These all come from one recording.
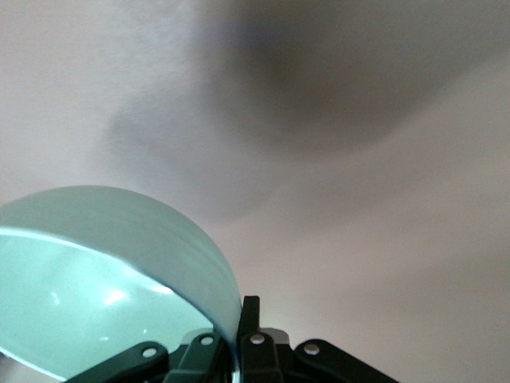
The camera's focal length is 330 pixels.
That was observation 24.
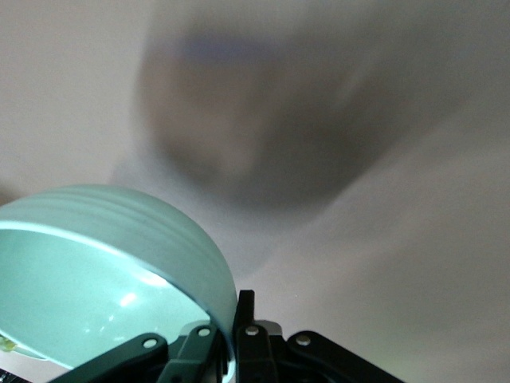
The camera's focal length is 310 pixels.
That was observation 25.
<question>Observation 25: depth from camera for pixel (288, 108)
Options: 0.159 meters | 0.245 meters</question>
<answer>0.159 meters</answer>
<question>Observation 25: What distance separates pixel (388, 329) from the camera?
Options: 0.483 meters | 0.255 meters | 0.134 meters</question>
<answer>0.255 meters</answer>
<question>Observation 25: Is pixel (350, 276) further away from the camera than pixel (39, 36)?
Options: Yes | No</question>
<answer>Yes</answer>
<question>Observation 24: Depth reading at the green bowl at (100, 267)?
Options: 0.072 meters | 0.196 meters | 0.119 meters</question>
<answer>0.196 meters</answer>
